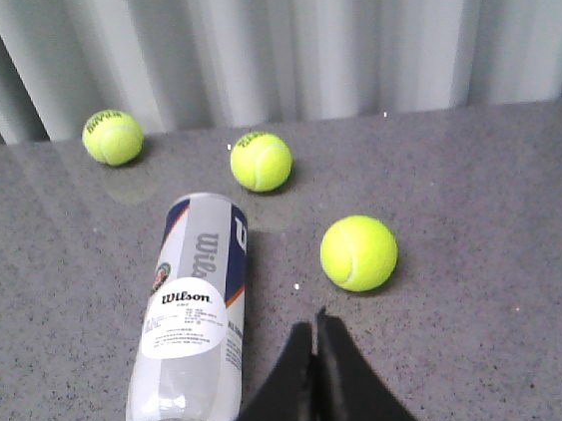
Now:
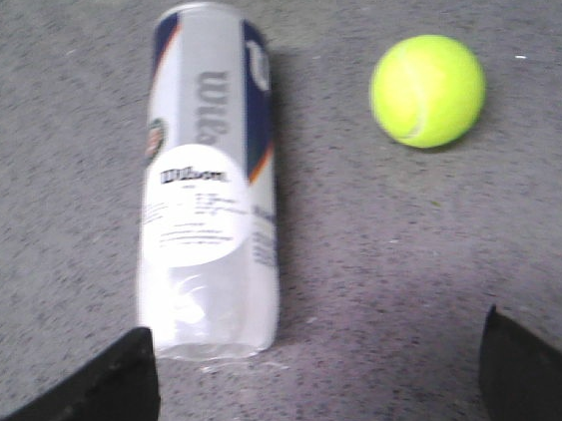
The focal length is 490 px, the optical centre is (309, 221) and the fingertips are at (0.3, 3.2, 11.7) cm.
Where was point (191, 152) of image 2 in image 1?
[187, 282]
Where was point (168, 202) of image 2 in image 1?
[166, 315]
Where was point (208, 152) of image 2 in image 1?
[199, 282]
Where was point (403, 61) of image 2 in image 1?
[341, 229]
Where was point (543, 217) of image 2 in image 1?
[447, 341]
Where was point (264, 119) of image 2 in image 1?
[241, 266]
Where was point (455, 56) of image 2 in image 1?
[376, 227]
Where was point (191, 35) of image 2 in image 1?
[195, 211]
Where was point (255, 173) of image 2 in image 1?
[231, 300]
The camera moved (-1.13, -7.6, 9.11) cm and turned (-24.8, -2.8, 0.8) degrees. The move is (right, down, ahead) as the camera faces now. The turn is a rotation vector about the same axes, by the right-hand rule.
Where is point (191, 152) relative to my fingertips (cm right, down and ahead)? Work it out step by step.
In image 1: (187, 282)
Lens distortion: small
Corrected for the turn = (187, 282) rotated by (24.8, 2.8, -0.8) degrees = (207, 67)
Parallax in y = 67 - 152 = -85 px
Pixels from centre = 67 - 221 = -154 px
Depth = (focal length * move down - pixels from centre * move ahead) / parallax = (490 * (-7.6) - (-154) * 9.11) / (-85) = (-3724 - (-1402.94)) / (-85) = -2321.06 / (-85) = 27.3 cm
Right of the camera = (x - centre x) * depth / focal length = (191 - 309) * 27.3 / 490 = -6.6 cm
Down from the camera = (y - centre y) * depth / focal length = (152 - 221) * 27.3 / 490 = -3.8 cm
From the fingertips = (right, down, depth) - fingertips = (-6.6, -3.8, 27.3) - (0.3, 3.2, 11.7) = (-6.9, -7.0, 15.6) cm
Between the fingers? no
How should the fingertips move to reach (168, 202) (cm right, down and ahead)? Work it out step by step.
In image 1: (166, 315)
Lens distortion: small
Corrected for the turn = (166, 315) rotated by (24.8, 2.8, -0.8) degrees = (190, 101)
Parallax in y = 101 - 202 = -101 px
Pixels from centre = 101 - 221 = -120 px
Depth = (focal length * move down - pixels from centre * move ahead) / parallax = (490 * (-7.6) - (-120) * 9.11) / (-101) = (-3724 - (-1093.2)) / (-101) = -2630.8 / (-101) = 26.0 cm
Right of the camera = (x - centre x) * depth / focal length = (168 - 309) * 26.0 / 490 = -7.5 cm
Down from the camera = (y - centre y) * depth / focal length = (202 - 221) * 26.0 / 490 = -1.0 cm
From the fingertips = (right, down, depth) - fingertips = (-7.5, -1.0, 26.0) - (0.3, 3.2, 11.7) = (-7.8, -4.2, 14.3) cm
Between the fingers? no
